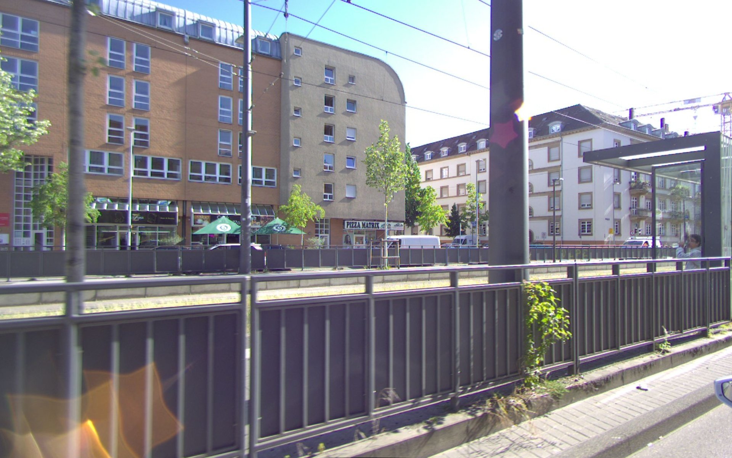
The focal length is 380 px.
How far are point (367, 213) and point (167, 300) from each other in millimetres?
30265

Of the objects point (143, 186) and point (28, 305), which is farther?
point (143, 186)

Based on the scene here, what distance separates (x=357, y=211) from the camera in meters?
37.6

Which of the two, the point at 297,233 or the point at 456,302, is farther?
the point at 297,233

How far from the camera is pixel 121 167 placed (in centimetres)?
2831

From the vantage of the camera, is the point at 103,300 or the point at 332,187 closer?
the point at 103,300

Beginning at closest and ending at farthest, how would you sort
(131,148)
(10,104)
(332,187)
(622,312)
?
(622,312) → (10,104) → (131,148) → (332,187)

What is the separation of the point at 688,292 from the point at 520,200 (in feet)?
9.98

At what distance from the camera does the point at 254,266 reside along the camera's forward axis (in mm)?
13741

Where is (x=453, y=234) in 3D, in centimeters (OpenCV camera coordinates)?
(1229, 44, 5471)

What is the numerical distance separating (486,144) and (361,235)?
36.0m

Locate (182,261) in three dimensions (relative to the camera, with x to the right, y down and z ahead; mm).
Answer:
(-6276, 966, 12632)

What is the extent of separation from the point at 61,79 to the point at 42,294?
28.1 ft

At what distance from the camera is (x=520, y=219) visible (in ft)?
11.2

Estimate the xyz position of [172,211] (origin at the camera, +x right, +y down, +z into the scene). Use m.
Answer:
(-15.35, -1.52, 29.42)

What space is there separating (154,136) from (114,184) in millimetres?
4568

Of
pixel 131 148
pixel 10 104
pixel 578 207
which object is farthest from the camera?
pixel 578 207

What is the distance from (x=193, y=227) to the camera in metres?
31.4

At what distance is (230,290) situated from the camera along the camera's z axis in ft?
33.4

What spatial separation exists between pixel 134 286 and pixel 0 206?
84.6 feet

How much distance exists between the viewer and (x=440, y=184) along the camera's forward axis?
65107 mm

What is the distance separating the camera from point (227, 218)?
27.7 meters

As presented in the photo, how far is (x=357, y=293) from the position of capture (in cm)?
990
